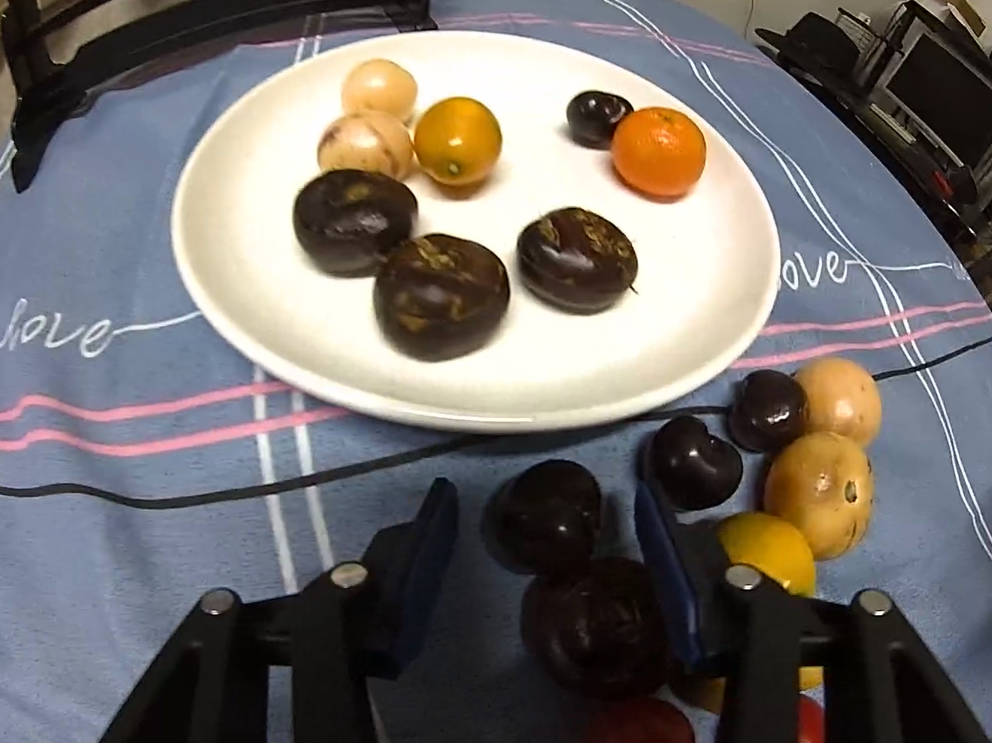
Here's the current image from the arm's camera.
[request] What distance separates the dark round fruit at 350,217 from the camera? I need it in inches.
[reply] Its depth is about 5.4 in.
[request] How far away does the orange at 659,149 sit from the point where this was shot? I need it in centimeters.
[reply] That's 18.7 cm.
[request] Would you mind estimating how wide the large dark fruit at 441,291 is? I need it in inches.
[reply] I'd estimate 1.6 in.
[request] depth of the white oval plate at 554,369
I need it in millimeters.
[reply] Estimated at 151 mm.
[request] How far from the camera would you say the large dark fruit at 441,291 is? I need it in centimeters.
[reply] 12.9 cm or so.
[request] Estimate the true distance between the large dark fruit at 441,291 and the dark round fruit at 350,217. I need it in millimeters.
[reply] Somewhere around 45 mm.
